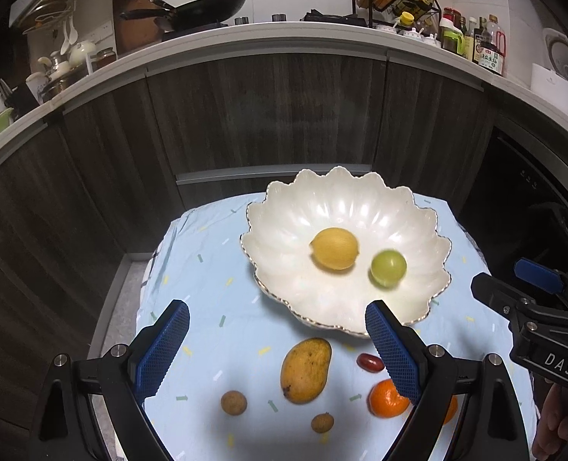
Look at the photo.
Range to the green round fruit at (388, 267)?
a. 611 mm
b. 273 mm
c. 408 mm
b.
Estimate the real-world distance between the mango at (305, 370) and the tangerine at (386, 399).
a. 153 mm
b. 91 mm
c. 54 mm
b.
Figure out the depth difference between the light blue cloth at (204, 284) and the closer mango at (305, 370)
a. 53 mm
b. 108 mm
b.
